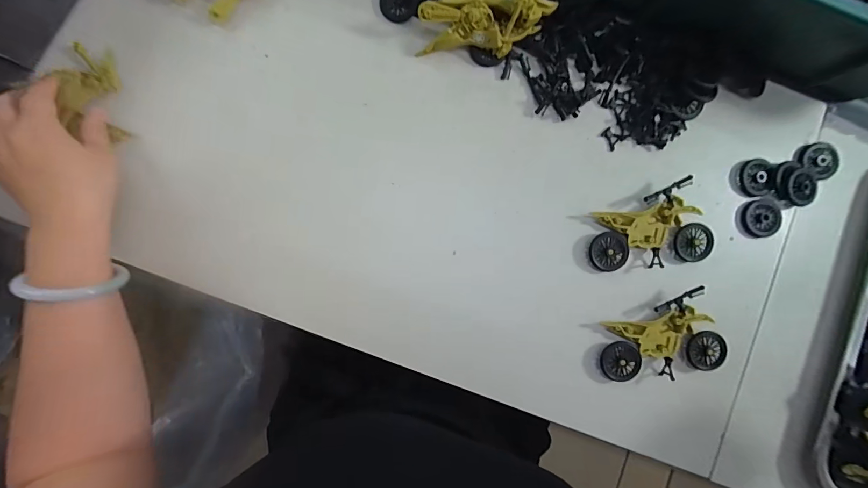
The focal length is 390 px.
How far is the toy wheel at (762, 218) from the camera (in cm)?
37.9
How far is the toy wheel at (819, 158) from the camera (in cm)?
38.4
